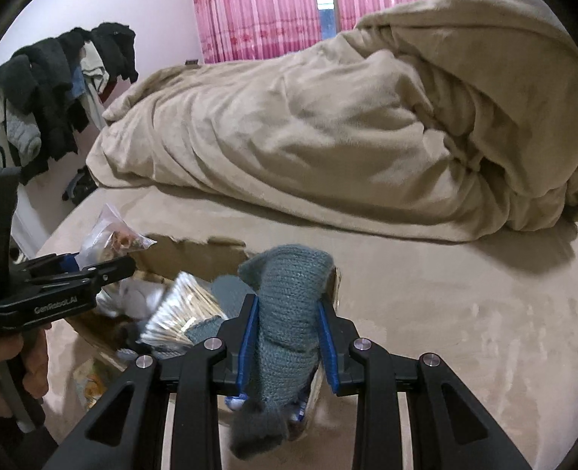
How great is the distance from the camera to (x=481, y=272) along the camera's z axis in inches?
8.55

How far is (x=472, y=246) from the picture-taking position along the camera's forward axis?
0.249 metres

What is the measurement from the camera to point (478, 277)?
0.213m

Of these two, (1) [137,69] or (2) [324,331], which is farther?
(1) [137,69]

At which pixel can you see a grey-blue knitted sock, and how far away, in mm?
(286, 317), 111 mm

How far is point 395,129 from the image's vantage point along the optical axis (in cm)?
21.7

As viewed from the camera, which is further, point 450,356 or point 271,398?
point 450,356

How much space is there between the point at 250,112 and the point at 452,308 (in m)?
0.343

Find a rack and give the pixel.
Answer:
(52,98)

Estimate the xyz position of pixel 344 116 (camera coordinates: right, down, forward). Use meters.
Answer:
(0.059, -0.124, 0.217)

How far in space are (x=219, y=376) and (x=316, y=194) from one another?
9.65 inches

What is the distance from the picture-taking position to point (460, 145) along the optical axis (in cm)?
23.6

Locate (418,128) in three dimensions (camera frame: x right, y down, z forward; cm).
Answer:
(14.9, -12.3, 21.7)

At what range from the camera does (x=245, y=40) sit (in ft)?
6.059

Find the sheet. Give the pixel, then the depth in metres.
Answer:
(460, 313), 0.186 metres

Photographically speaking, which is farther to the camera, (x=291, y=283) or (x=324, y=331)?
(x=291, y=283)

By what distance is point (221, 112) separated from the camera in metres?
0.300

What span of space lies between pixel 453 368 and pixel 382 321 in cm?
9.0

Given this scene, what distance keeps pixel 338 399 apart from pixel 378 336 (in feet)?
0.227

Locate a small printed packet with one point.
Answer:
(90, 381)

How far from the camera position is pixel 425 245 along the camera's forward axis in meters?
0.261
